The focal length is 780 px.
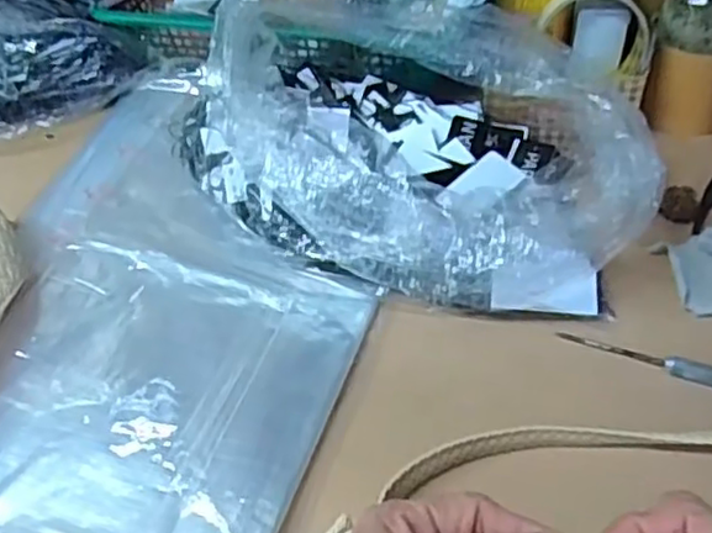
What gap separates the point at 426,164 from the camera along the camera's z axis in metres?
0.555

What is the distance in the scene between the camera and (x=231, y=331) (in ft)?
1.652

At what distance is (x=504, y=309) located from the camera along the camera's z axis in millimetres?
501

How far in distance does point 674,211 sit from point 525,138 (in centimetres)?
12.2

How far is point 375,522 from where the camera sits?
0.323 m

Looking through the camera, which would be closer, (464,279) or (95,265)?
(464,279)

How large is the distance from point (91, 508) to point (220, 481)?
70 mm

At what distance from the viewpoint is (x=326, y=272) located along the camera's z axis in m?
0.522

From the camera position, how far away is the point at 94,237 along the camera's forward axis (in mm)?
563

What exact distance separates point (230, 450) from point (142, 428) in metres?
0.053

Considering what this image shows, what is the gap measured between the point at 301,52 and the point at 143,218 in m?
0.199

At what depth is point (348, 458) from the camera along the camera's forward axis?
450 millimetres

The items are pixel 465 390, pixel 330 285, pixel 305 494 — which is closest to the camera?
pixel 305 494

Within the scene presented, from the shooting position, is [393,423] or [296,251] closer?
[393,423]

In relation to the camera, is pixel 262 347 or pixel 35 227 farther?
pixel 35 227

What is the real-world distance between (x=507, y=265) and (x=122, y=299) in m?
0.258

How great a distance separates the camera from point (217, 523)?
41.1 cm

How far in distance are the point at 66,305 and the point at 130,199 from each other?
109 mm

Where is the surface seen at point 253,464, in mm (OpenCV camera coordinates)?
(-57, 110, 437)

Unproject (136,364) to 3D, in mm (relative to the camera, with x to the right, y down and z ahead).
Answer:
(-139, 62, 488)

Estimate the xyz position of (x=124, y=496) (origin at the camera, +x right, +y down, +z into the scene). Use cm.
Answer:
(-12.7, 12.5, 42.5)

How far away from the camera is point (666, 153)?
0.611 m

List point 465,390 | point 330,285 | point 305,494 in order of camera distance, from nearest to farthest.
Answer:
point 305,494 → point 465,390 → point 330,285
